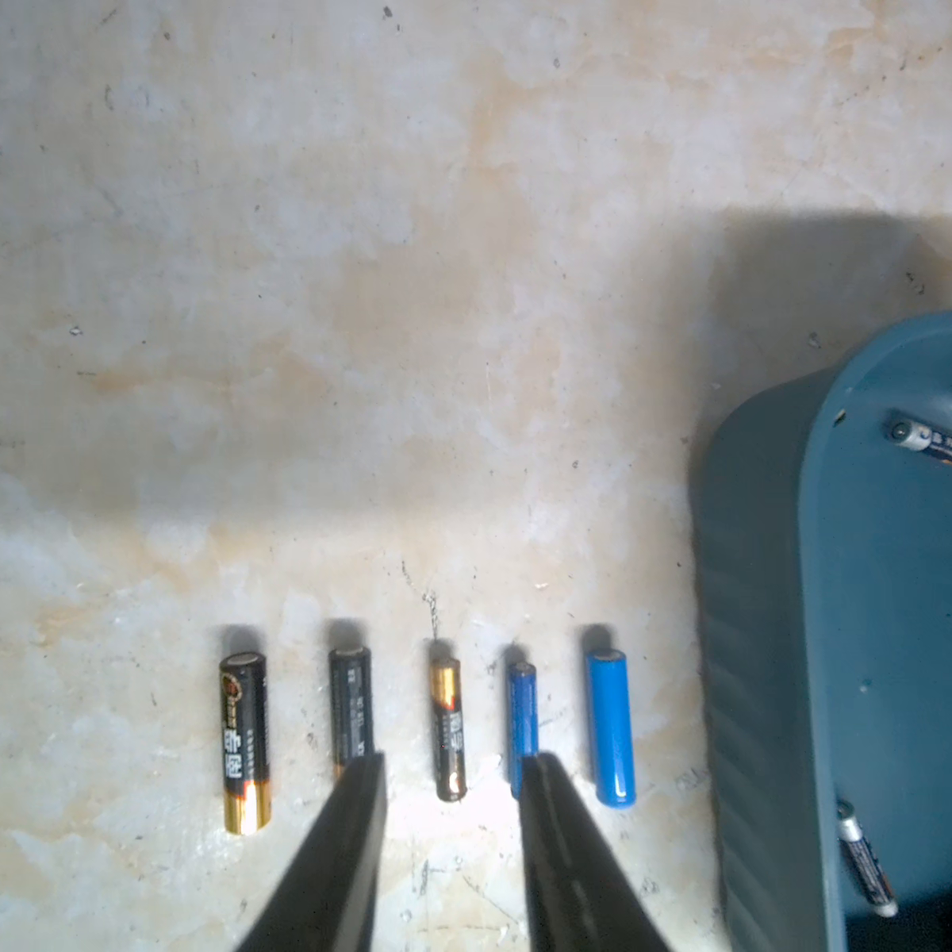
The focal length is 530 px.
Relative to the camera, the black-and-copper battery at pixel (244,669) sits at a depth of 16.3 centimeters.
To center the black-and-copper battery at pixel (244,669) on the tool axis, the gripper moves 6.9 centimeters left and 3.4 centimeters down.
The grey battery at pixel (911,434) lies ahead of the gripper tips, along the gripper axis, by 12.7 centimeters.
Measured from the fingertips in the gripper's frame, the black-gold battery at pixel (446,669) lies 0.8 centimeters left, 4.5 centimeters down and 6.9 centimeters forward.
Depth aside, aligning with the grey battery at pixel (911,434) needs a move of 17.0 centimeters right and 1.0 centimeters up.
